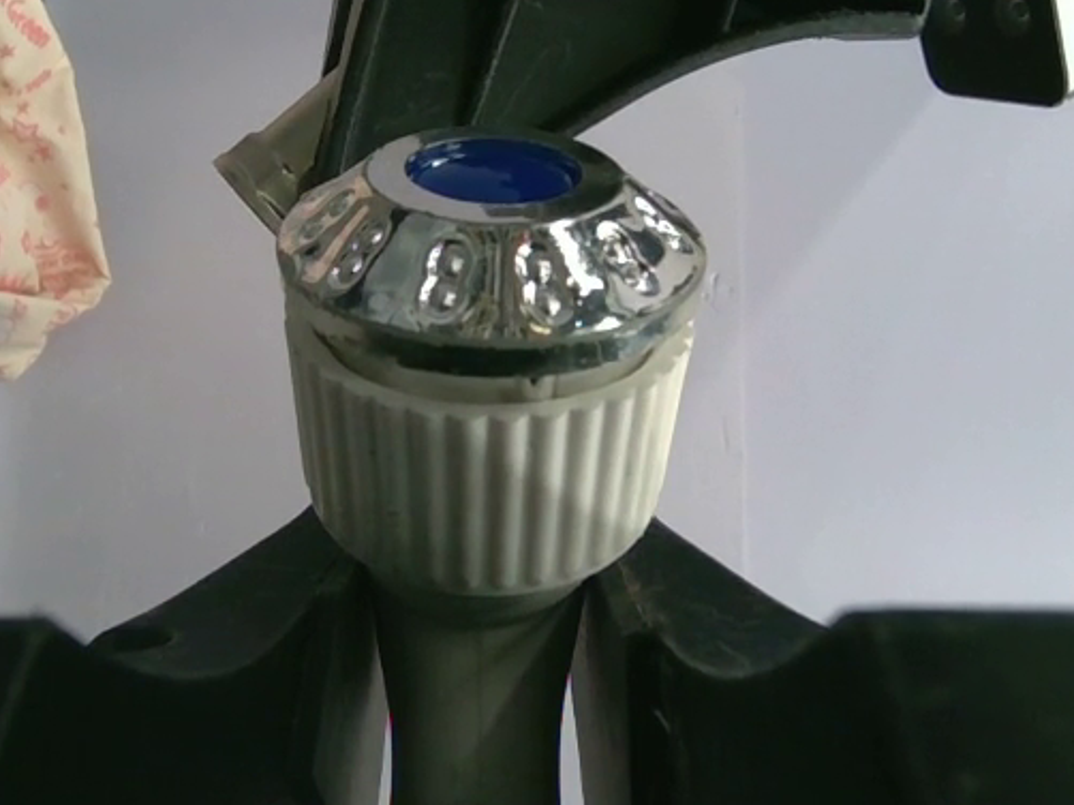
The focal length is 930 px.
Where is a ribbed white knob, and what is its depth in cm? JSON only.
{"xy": [482, 497], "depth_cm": 8.0}
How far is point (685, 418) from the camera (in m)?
0.749
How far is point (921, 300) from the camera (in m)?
0.792
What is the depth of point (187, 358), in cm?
71.9
